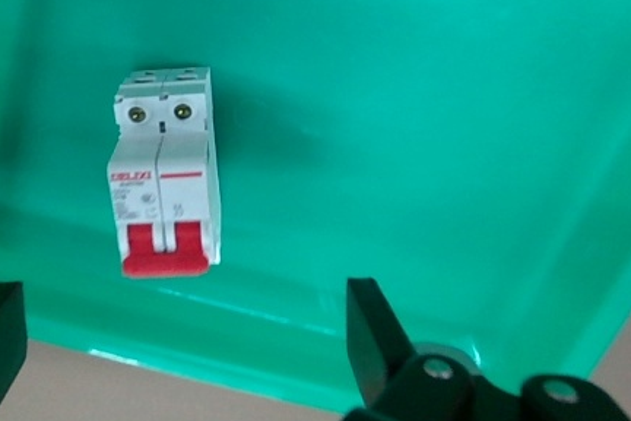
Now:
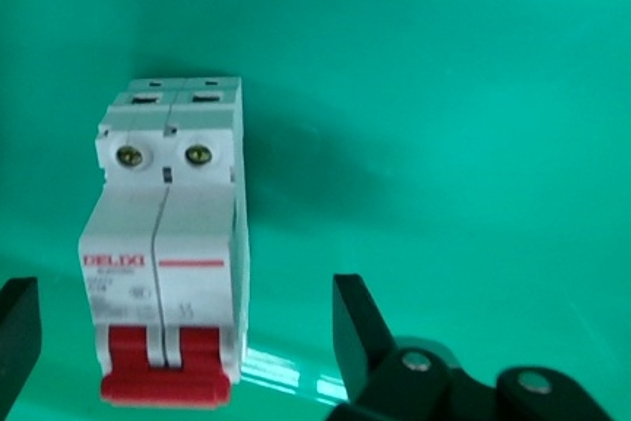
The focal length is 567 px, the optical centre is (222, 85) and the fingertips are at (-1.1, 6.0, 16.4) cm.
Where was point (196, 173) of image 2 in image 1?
[181, 124]
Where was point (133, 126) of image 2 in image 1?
[138, 94]
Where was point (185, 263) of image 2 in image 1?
[177, 176]
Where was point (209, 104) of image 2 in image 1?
[188, 81]
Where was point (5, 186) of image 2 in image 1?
[37, 156]
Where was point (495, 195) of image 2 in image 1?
[393, 146]
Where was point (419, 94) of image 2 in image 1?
[334, 75]
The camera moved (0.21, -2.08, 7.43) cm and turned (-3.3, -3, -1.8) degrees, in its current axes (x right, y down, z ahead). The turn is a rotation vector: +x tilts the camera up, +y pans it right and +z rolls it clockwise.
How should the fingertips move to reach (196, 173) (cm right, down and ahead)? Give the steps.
Match in image 1: (181, 124)
Lens distortion: small
With the camera's turn undone = (181, 124) rotated by (3.3, 3, 1.8) degrees = (210, 90)
Parallax in y = 90 - 173 = -83 px
Pixels from centre = 90 - 85 = 5 px
Depth = (focal length · move down - pixels from centre · move ahead) / parallax = (567 · (-2.08) - 5 · 7.43) / (-83) = (-1179.36 - 37.15) / (-83) = -1216.51 / (-83) = 14.7 cm
Right of the camera = (x - centre x) · depth / focal length = (196 - 222) · 14.7 / 567 = -0.7 cm
Down from the camera = (y - centre y) · depth / focal length = (173 - 85) · 14.7 / 567 = 2.3 cm
From the fingertips = (right, down, depth) - fingertips = (-0.7, 2.3, 14.7) - (-1.1, 6.0, 16.4) = (0.4, -3.7, -1.7) cm
Between the fingers? no
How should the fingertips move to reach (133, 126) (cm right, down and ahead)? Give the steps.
Match in image 1: (138, 94)
Lens distortion: small
With the camera's turn undone = (138, 94) rotated by (3.3, 3, 1.8) degrees = (168, 59)
Parallax in y = 59 - 126 = -67 px
Pixels from centre = 59 - 85 = -26 px
Depth = (focal length · move down - pixels from centre · move ahead) / parallax = (567 · (-2.08) - (-26) · 7.43) / (-67) = (-1179.36 - (-193.18)) / (-67) = -986.18 / (-67) = 14.7 cm
Right of the camera = (x - centre x) · depth / focal length = (133 - 222) · 14.7 / 567 = -2.3 cm
Down from the camera = (y - centre y) · depth / focal length = (126 - 85) · 14.7 / 567 = 1.1 cm
From the fingertips = (right, down, depth) - fingertips = (-2.3, 1.1, 14.7) - (-1.1, 6.0, 16.4) = (-1.2, -4.9, -1.7) cm
Between the fingers? no
